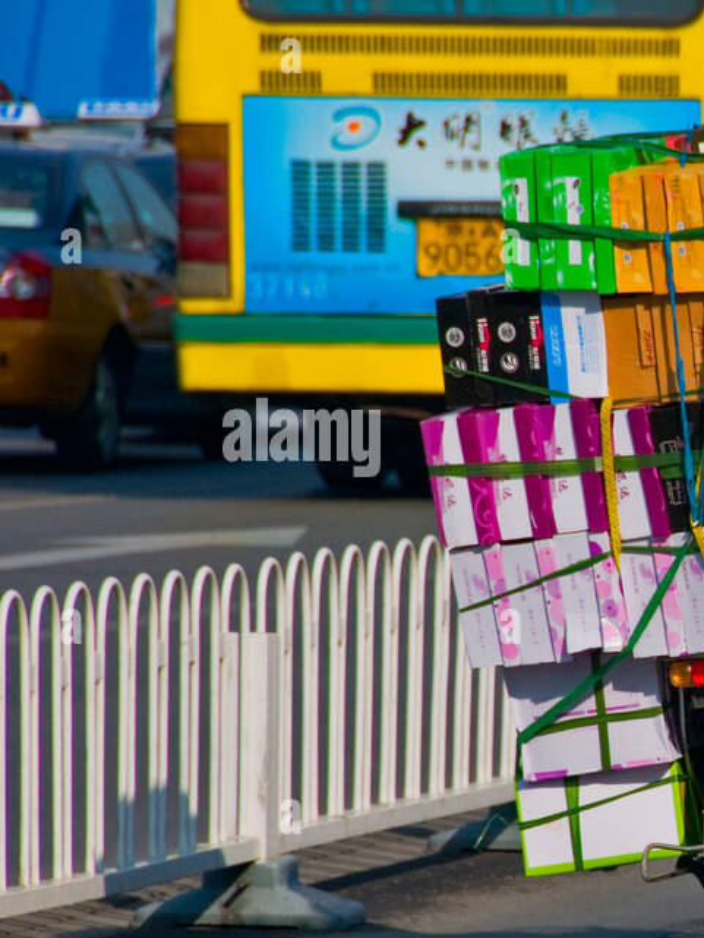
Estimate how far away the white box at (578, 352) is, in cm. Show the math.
Edges: (571, 291), (579, 398)
Physical size ≈ 24.0 cm
Size in pixels = √((579 - 571)² + (398 - 291)²) = 107 px
Focal length ≈ 6450 px
Depth = focal length · physical size / size in pixels = 6450 · 24.0 / 107 = 1446.7 cm
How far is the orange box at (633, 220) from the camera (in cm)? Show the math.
Edges: (623, 170), (636, 293)
Physical size ≈ 27.3 cm
Size in pixels = √((636 - 623)² + (293 - 170)²) = 124 px
Depth = focal length · physical size / size in pixels = 6450 · 27.3 / 124 = 1420.0 cm
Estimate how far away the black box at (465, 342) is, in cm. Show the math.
Edges: (461, 294), (470, 407)
Physical size ≈ 25.3 cm
Size in pixels = √((470 - 461)² + (407 - 294)²) = 113 px
Depth = focal length · physical size / size in pixels = 6450 · 25.3 / 113 = 1444.1 cm
